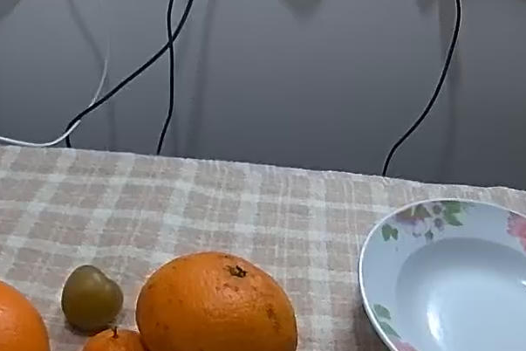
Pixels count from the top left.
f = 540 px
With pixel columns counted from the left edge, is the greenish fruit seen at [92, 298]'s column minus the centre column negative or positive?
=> negative
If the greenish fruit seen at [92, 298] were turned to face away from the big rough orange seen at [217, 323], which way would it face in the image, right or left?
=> left
